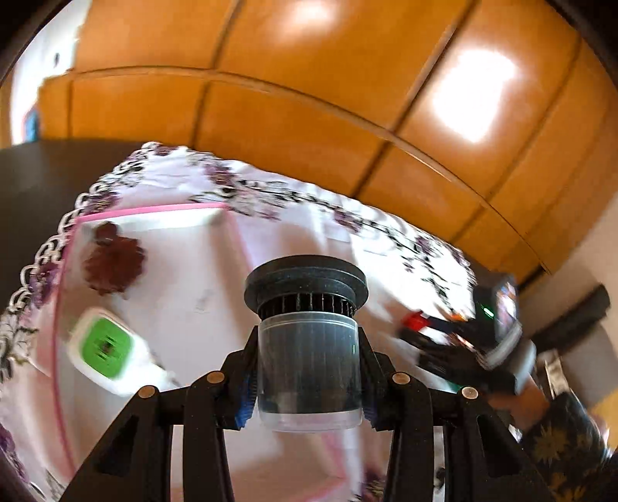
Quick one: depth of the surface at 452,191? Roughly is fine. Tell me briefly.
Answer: About 514 millimeters.
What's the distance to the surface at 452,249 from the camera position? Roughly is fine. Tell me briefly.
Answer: Depth: 559 millimeters.
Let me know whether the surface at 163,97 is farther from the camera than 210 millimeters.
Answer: yes
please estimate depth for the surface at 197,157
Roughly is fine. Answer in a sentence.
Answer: It's roughly 352 millimeters from the lens.
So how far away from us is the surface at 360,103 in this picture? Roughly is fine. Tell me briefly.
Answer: Somewhere near 361 millimeters.
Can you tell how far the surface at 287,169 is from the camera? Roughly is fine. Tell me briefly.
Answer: Depth: 466 millimeters.
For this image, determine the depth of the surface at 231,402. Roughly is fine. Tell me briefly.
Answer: Around 67 millimeters.
